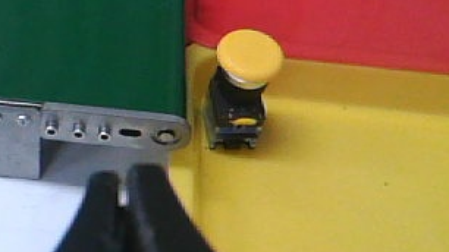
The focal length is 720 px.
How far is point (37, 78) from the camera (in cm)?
39.3
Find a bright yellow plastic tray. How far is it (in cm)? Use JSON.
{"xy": [408, 214], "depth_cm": 43.1}
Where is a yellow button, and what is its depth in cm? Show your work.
Pixel: (248, 53)
Edges: (217, 56), (282, 56)
Size in the image = 282 − 217 = 65 px
Actual size ≈ 3.6 cm
Distance from the camera = focal length × actual size / size in the image = 720 × 3.6 / 65 = 39.9 cm
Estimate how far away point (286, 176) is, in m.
0.44
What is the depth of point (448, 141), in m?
0.47
